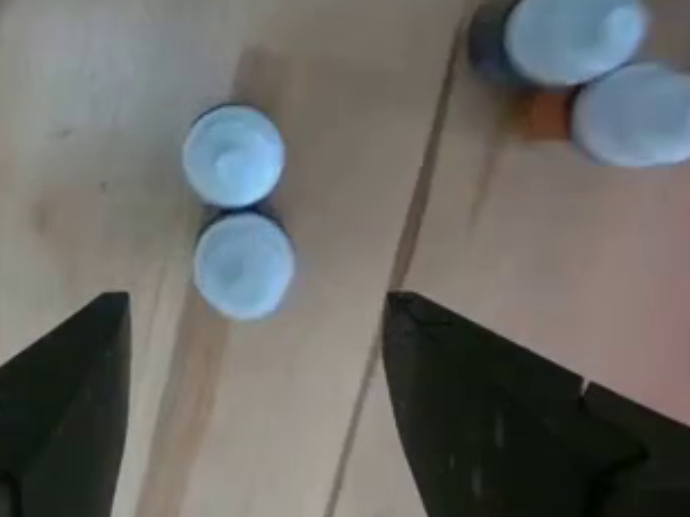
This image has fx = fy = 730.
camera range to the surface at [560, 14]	123mm
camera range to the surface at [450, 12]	158mm
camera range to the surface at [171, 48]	151mm
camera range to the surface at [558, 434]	72mm
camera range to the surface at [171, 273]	161mm
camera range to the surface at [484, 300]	173mm
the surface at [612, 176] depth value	171mm
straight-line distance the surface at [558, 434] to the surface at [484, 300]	102mm
